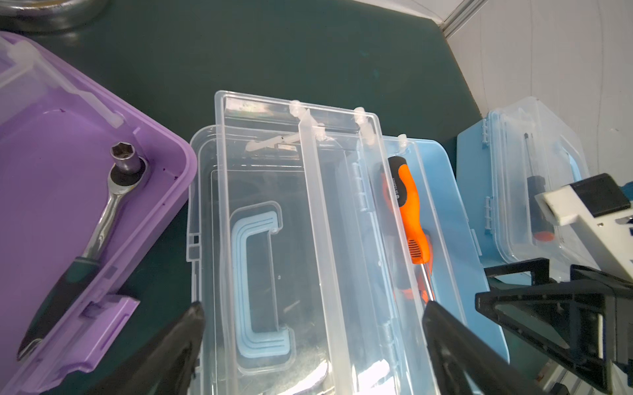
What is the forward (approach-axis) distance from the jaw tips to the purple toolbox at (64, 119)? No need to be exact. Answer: 15 centimetres
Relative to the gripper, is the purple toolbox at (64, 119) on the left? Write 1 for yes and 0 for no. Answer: 1
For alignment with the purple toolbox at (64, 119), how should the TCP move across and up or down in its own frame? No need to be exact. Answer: left: 23 centimetres / up: 5 centimetres
